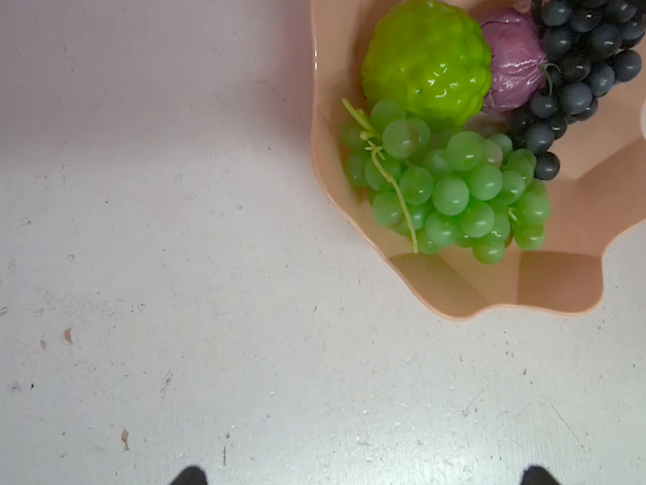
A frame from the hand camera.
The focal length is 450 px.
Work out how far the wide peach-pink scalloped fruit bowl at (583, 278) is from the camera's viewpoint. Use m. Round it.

The wide peach-pink scalloped fruit bowl at (583, 278) sits about 0.27 meters away.

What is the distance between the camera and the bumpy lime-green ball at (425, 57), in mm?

Estimated at 242 millimeters.

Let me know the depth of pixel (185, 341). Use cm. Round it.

Somewhere near 28 centimeters.

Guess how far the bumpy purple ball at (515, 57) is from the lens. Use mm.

About 269 millimeters.

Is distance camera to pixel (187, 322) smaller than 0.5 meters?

yes

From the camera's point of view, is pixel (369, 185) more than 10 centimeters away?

yes

